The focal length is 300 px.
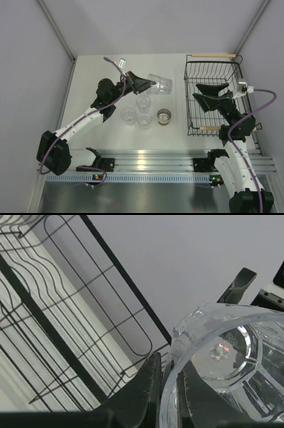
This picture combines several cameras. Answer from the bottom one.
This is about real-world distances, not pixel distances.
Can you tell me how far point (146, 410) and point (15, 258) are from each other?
616mm

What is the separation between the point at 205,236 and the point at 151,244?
13.5 centimetres

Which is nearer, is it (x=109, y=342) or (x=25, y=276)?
(x=25, y=276)

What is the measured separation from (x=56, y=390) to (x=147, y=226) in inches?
16.88

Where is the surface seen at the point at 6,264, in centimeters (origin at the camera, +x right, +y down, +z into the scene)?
(-16.4, -6.9, 37.4)

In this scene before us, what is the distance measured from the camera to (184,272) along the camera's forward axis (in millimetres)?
732

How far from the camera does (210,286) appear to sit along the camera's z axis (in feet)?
2.381

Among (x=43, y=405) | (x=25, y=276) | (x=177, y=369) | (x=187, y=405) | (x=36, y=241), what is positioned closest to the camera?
(x=187, y=405)

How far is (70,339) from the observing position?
632 mm

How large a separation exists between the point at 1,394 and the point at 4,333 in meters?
0.106

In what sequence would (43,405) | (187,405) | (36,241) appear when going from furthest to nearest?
1. (36,241)
2. (43,405)
3. (187,405)

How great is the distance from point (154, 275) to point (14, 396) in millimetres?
435

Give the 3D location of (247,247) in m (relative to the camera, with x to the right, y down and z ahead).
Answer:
(0.244, -0.172, 0.671)

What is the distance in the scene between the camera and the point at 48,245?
725mm

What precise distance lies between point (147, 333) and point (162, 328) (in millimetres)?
74

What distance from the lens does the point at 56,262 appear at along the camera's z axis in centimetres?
73.1

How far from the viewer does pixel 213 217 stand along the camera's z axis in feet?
2.197

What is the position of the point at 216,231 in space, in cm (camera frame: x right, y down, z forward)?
(17.4, -20.8, 67.9)

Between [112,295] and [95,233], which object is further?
[112,295]

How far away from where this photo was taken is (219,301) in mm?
309

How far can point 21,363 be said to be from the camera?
0.502 m

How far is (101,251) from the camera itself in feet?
2.306
